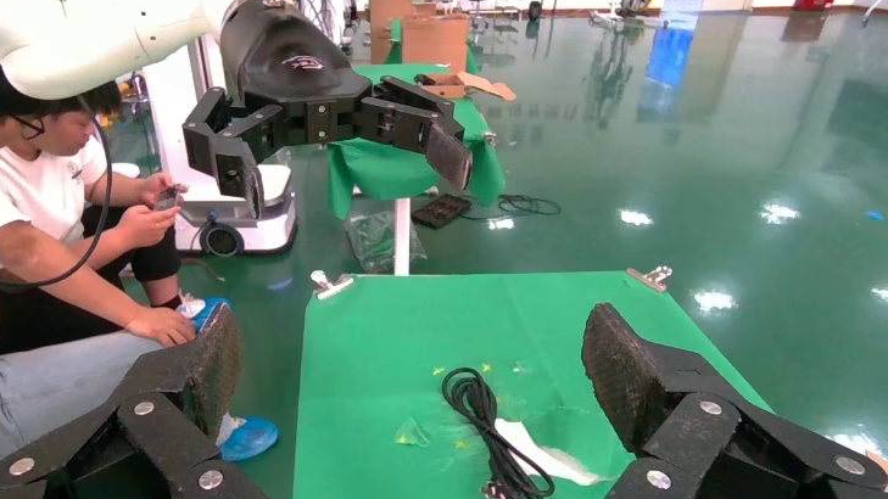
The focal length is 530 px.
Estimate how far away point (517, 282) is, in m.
0.903
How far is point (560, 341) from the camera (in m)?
0.775
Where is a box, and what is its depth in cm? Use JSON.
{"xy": [434, 35], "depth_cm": 242.4}
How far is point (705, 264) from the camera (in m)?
2.051
